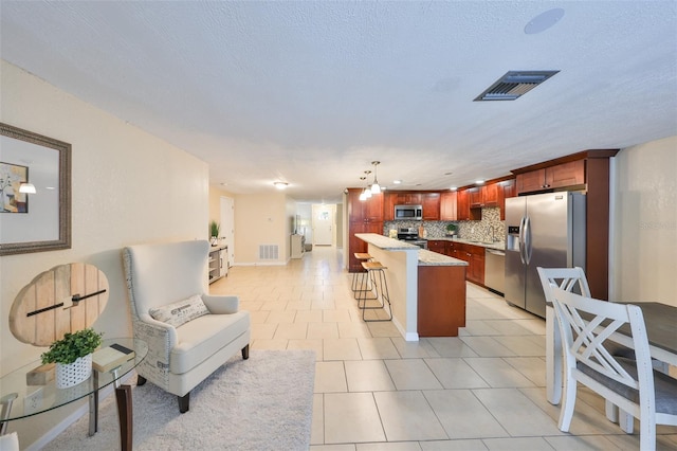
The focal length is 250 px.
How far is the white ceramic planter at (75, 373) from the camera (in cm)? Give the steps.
Edge pixels: (55, 377), (92, 367)
True size ≈ 20.1 cm
Apparent size = √((92 - 55)² + (377 - 367)²) = 38 px
Distance = focal length · true size / apparent size = 250 · 20.1 / 38 = 132.2 cm
